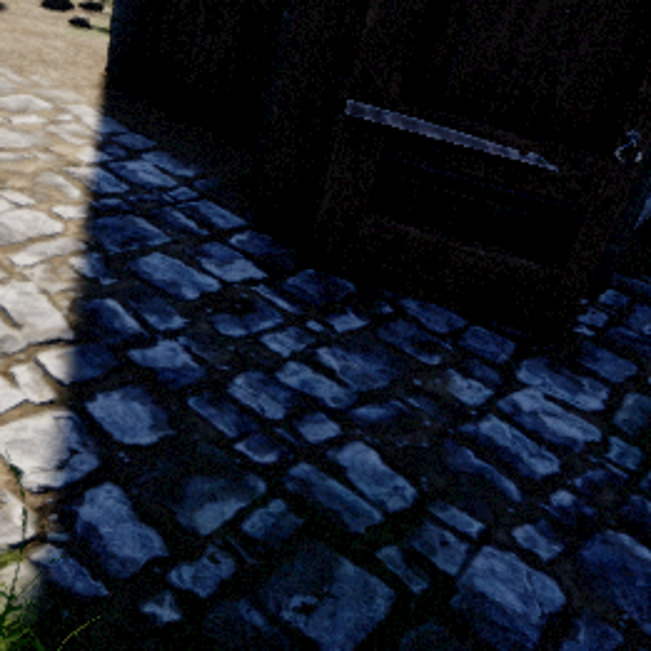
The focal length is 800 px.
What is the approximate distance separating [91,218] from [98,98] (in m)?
2.14

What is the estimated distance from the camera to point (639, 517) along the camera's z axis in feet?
9.82

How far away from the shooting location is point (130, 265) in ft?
12.3

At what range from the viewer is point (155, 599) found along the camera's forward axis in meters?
2.18

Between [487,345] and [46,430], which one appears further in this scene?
[487,345]

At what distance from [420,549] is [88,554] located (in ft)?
3.37

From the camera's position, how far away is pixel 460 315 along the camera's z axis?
4.09 m

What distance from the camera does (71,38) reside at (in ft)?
23.6

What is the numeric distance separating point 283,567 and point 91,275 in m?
1.79

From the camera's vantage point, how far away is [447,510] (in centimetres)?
279

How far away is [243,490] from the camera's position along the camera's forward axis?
2629 mm

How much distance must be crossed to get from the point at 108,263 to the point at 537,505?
7.12ft

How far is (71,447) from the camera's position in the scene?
2605 mm

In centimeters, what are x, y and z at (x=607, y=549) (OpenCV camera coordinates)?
(97, 77, 281)

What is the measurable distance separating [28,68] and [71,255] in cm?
312

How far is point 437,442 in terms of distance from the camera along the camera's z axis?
3.11 meters

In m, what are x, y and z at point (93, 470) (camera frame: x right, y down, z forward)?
(-0.74, 0.46, 2.54)

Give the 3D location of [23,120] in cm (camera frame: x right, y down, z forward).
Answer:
(-196, -133, 508)

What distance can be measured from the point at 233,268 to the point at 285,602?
203 centimetres
